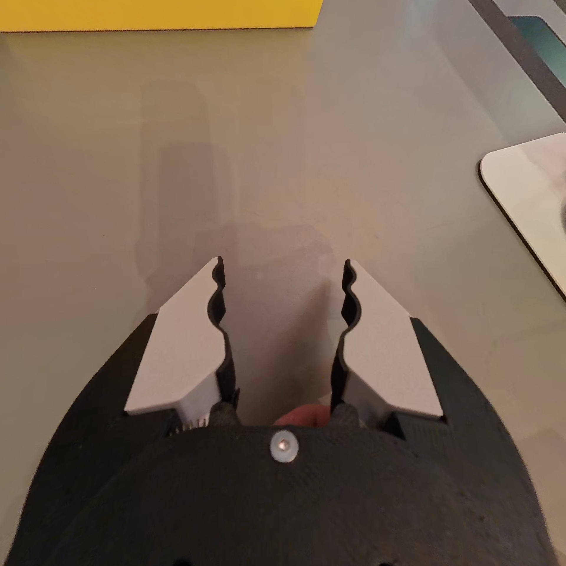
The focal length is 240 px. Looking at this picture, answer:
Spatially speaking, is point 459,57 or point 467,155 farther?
point 459,57

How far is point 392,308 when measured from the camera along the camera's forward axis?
3.69 inches

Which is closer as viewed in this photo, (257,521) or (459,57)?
(257,521)

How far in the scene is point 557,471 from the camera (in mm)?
151

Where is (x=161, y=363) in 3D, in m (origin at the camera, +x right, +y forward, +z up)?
(-0.036, 0.071, -0.024)

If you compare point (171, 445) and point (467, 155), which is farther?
point (467, 155)

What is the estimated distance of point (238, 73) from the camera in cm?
20.7

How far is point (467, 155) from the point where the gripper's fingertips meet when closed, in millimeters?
219

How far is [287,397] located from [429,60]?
0.372 metres

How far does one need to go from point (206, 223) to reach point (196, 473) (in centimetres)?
14.4

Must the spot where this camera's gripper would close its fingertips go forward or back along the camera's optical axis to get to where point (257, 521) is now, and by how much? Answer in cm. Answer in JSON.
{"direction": "back", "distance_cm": 11.2}

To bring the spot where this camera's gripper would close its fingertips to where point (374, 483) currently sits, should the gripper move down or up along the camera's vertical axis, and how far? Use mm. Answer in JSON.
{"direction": "down", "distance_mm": 53}

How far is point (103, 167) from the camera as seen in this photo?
0.160 meters

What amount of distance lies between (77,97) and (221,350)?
22.5cm

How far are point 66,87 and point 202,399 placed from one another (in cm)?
24.6

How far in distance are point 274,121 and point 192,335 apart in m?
0.195

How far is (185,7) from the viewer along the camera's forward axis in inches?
7.71

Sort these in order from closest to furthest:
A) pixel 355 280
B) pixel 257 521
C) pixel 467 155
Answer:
pixel 257 521 → pixel 355 280 → pixel 467 155

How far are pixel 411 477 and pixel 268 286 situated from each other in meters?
0.121

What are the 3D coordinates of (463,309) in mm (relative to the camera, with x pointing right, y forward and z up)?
(134, 176, -20)

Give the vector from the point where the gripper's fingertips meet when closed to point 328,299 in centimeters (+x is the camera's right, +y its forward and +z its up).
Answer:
(3.0, 0.8, -2.6)

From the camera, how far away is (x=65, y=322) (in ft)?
0.426

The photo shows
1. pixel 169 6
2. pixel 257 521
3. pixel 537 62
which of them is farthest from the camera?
pixel 537 62

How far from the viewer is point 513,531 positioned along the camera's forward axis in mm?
42

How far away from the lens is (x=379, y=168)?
0.203 m

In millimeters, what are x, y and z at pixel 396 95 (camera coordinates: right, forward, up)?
(113, 236, 186)

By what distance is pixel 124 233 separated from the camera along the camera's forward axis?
0.150 m
